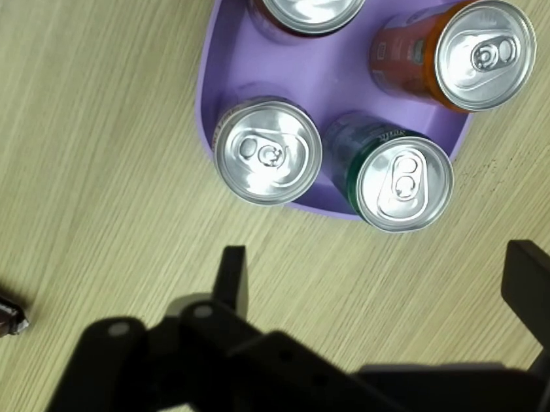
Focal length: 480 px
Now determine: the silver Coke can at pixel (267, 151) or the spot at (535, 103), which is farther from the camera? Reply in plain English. Of the silver Coke can at pixel (267, 151) and the spot at (535, 103), the one with the larger depth is the spot at (535, 103).
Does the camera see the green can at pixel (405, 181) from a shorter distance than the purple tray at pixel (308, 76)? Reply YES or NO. YES
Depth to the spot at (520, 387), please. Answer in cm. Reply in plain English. The camera sees the spot at (520, 387) at a depth of 9.1 cm.
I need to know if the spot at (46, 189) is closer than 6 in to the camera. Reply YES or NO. NO
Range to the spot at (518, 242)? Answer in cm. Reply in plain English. The spot at (518, 242) is at a depth of 15.2 cm.
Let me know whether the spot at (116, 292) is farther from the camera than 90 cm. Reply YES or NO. NO
